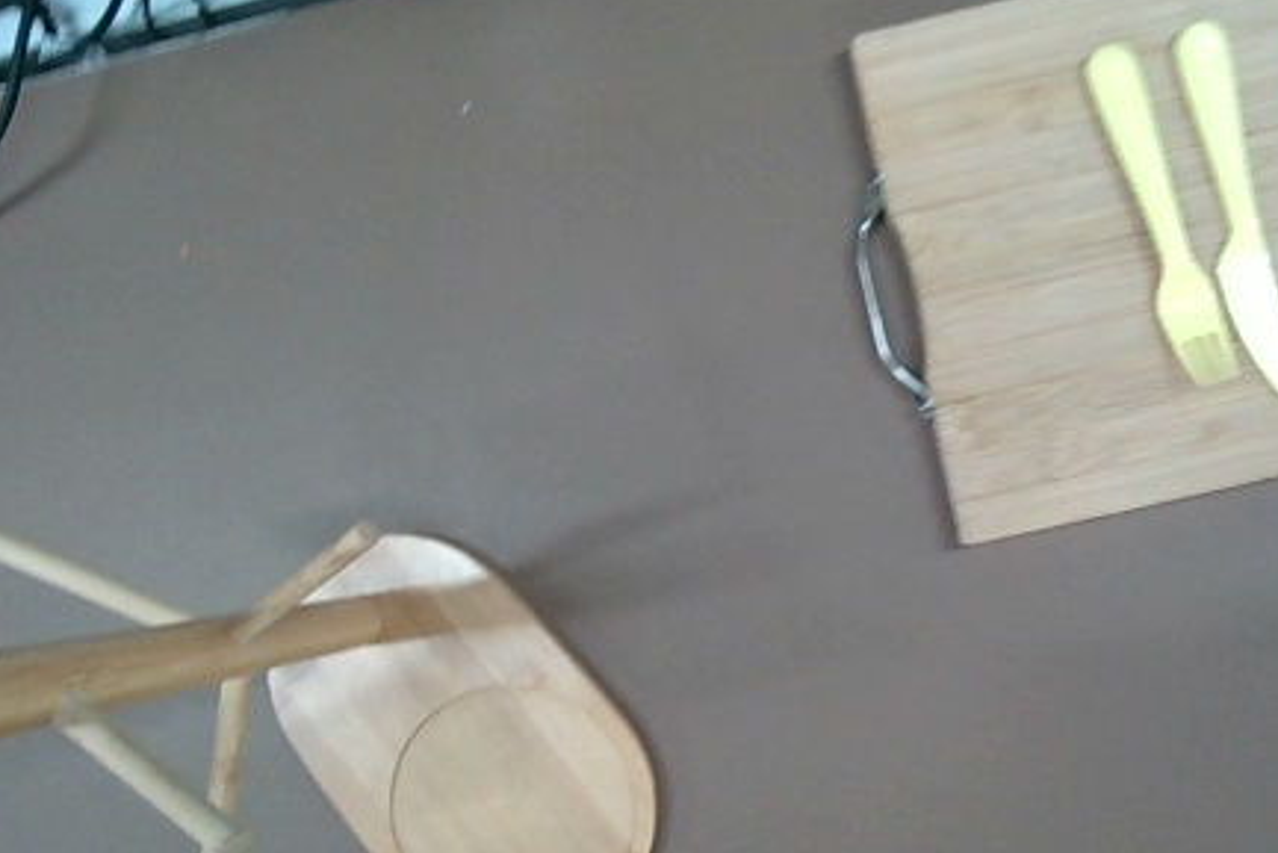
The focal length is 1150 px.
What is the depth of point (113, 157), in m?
0.554
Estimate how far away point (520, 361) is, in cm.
54.8
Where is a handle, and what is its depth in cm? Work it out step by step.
Pixel: (1111, 69)
Edges: (1103, 47), (1179, 258)
Size in the image = sqrt((1179 - 1103)^2 + (258 - 47)^2) = 224 px
True size ≈ 10.0 cm
Distance from the camera = focal length * true size / size in the image = 1150 * 10.0 / 224 = 51.3 cm
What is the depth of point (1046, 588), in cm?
53.9
